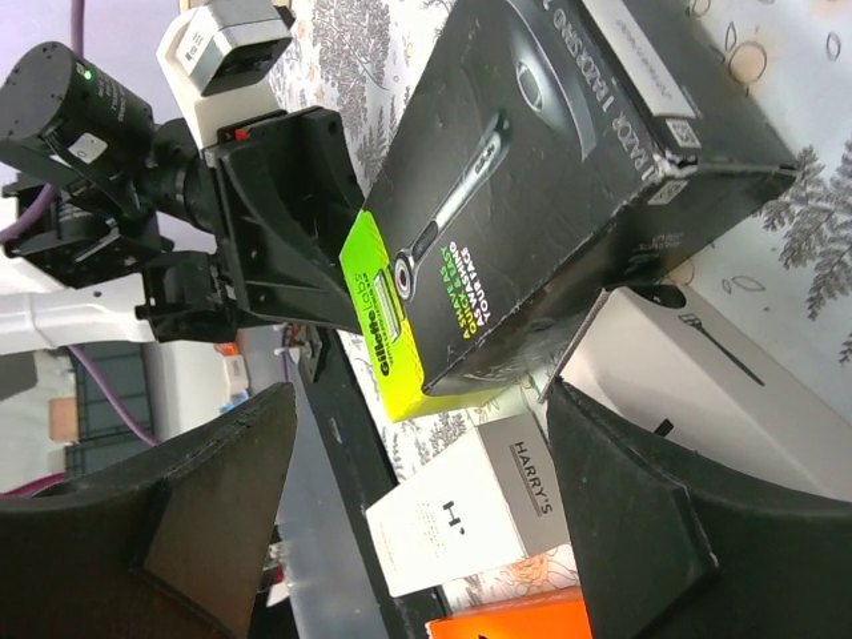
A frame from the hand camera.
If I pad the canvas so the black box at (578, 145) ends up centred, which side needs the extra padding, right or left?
Right
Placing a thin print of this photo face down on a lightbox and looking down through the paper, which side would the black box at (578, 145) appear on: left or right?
Left
